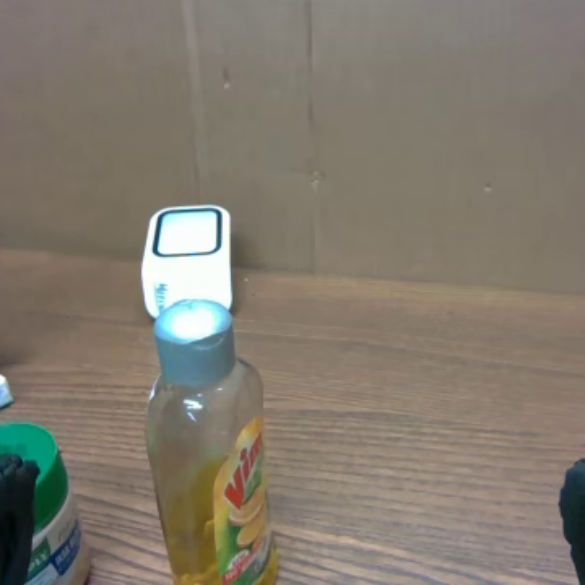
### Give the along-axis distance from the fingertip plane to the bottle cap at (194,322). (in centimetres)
11.0 centimetres

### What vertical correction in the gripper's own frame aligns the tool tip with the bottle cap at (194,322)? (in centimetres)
2.6 centimetres down

